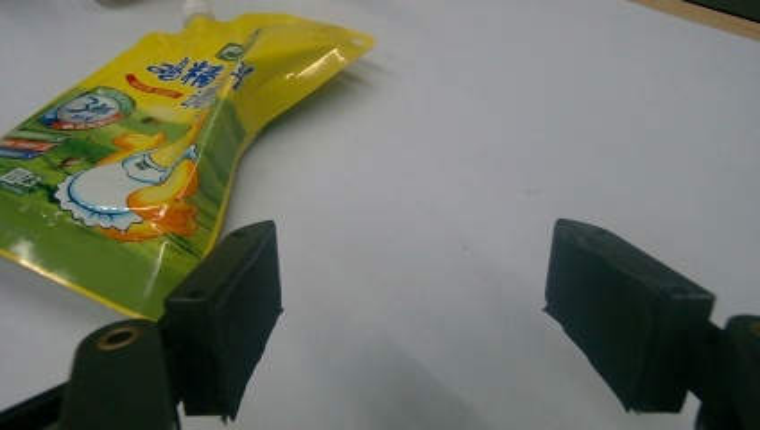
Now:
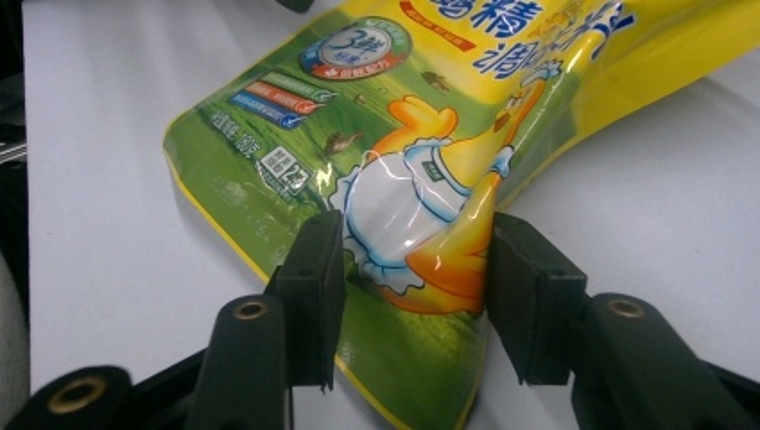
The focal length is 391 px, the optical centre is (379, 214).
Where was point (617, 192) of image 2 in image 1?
[288, 165]
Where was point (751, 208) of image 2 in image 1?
[363, 158]
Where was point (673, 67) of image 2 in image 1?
[296, 86]
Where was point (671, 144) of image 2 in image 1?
[324, 131]
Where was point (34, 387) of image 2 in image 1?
out of view
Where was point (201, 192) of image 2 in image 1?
out of view
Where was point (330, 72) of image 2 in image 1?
[67, 126]
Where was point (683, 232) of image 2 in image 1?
[324, 179]
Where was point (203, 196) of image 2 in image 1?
out of view
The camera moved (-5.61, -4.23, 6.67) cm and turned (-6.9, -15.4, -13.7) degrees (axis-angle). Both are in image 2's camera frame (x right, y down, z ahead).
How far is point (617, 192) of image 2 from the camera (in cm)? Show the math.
Same point in image 1: (288, 165)
Lens distortion: small
Corrected for the turn = (288, 165) rotated by (6.9, 15.4, 13.7) degrees = (413, 110)
Disparity in x = 413 − 617 = -204 px
Pixels from centre = 413 − 379 = 34 px
Depth = (focal length × move right − pixels from centre × move ahead) / disparity = (391 × (-5.61) − 34 × 6.67) / (-204) = (-2193.51 − 226.78) / (-204) = -2420.29 / (-204) = 11.9 cm
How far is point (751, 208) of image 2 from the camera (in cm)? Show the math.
Same point in image 1: (363, 158)
Lens distortion: small
Corrected for the turn = (363, 158) rotated by (6.9, 15.4, 13.7) degrees = (490, 117)
Disparity in x = 490 − 751 = -261 px
Pixels from centre = 490 − 379 = 111 px
Depth = (focal length × move right − pixels from centre × move ahead) / disparity = (391 × (-5.61) − 111 × 6.67) / (-261) = (-2193.51 − 740.37) / (-261) = -2933.88 / (-261) = 11.2 cm
